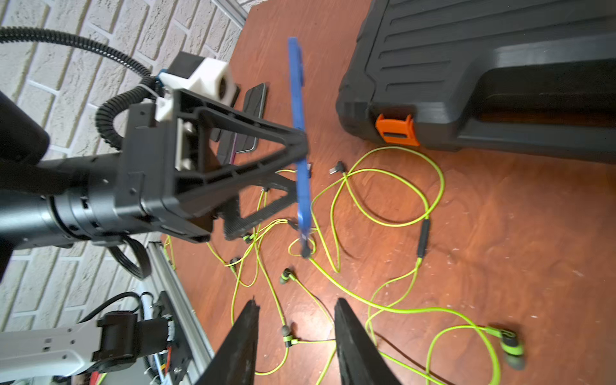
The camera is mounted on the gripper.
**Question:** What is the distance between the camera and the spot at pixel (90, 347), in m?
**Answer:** The depth is 0.359 m.

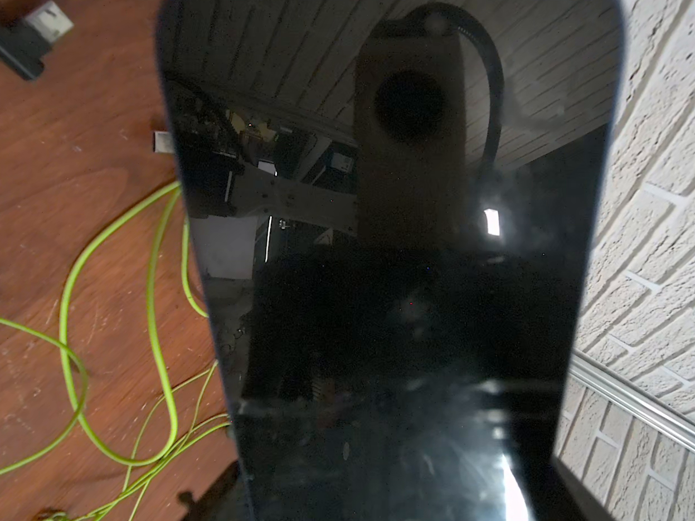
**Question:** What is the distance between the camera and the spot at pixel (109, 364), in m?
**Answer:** The depth is 0.203 m.

